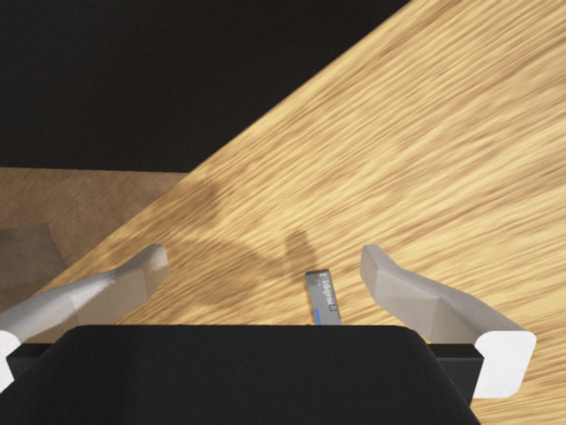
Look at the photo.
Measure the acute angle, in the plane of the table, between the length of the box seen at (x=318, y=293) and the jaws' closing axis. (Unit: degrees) 75
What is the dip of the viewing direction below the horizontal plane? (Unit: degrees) 69
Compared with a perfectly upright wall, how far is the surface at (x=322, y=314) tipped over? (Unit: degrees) 90
